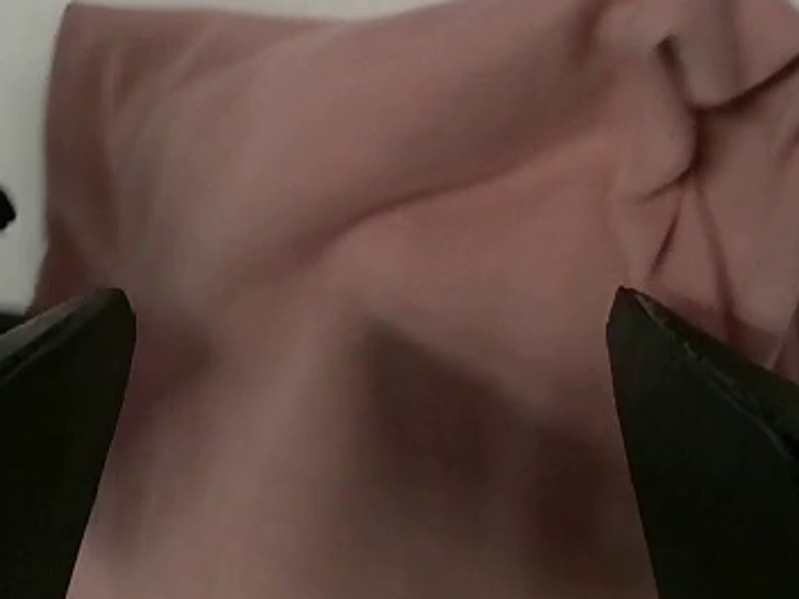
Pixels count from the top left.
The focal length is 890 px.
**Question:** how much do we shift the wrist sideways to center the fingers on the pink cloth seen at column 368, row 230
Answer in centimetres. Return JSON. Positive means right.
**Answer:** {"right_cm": -0.3}

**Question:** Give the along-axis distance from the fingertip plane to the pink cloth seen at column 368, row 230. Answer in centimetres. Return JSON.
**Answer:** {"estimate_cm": 4.6}

